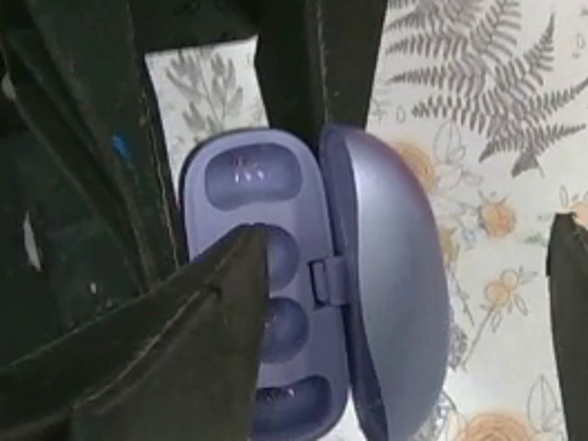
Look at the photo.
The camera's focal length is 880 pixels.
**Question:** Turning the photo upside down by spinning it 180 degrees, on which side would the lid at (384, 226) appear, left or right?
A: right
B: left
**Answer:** B

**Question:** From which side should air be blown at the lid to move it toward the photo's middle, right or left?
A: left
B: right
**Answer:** B

